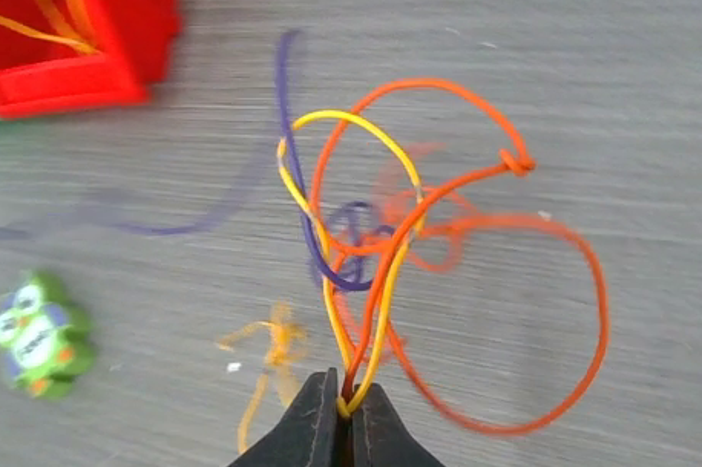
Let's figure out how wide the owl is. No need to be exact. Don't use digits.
Six centimetres.
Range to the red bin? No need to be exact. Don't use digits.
Thirty-eight centimetres.
